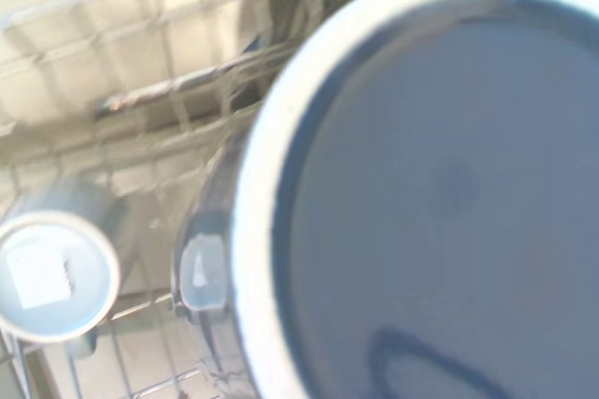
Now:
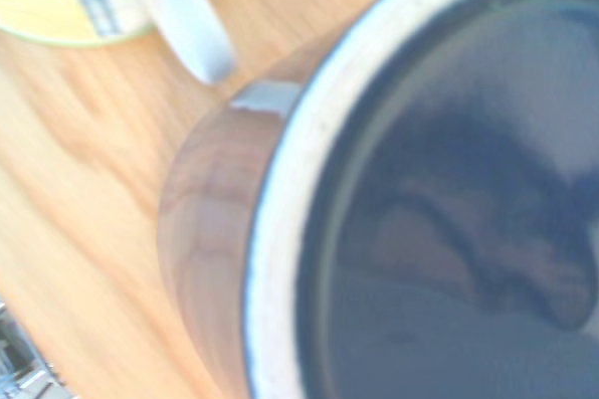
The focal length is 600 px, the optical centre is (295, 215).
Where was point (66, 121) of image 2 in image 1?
out of view
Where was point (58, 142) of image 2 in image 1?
out of view
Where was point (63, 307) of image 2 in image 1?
out of view
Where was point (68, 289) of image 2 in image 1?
out of view
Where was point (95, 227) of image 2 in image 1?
out of view
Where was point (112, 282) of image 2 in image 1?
out of view
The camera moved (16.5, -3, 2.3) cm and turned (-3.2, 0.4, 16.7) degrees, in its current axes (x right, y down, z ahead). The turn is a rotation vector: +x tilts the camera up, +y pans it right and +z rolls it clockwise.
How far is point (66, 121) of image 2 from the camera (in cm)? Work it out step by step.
Same point in image 1: out of view, so can't triangulate
Depth by eye ≈ 15.4 cm
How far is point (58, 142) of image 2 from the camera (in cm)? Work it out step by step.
Same point in image 1: out of view, so can't triangulate
Depth by eye ≈ 15.4 cm
